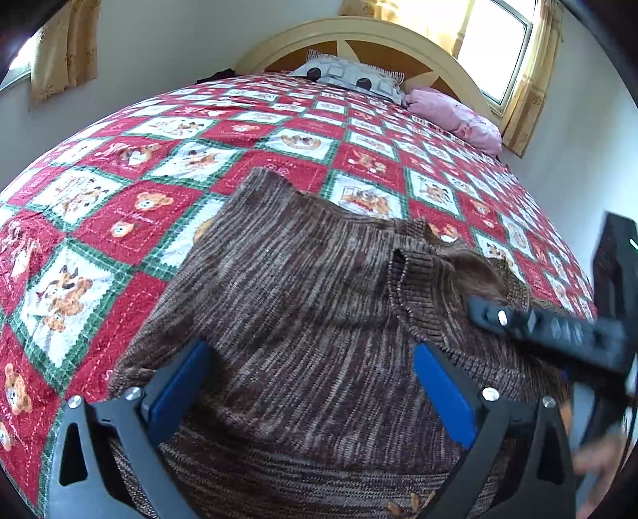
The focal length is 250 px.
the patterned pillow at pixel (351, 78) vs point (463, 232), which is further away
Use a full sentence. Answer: Of the patterned pillow at pixel (351, 78) and point (463, 232), the camera is farther from the patterned pillow at pixel (351, 78).
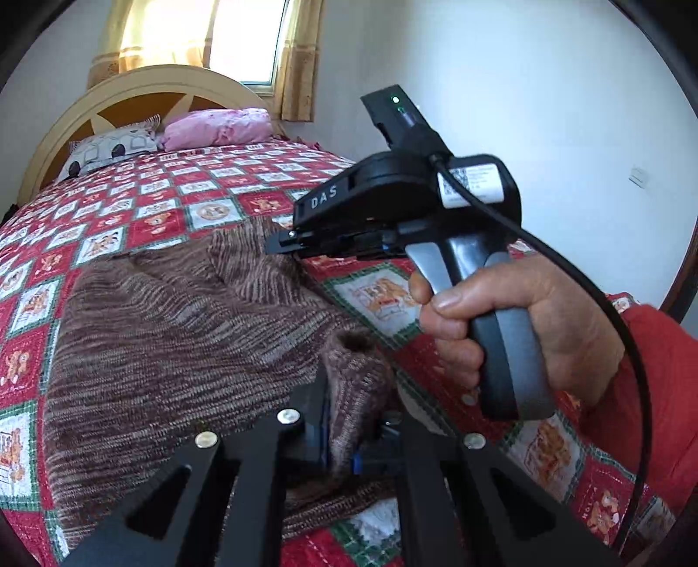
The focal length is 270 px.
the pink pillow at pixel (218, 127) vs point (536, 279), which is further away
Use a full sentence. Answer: Of the pink pillow at pixel (218, 127) and point (536, 279), the camera is farther from the pink pillow at pixel (218, 127).
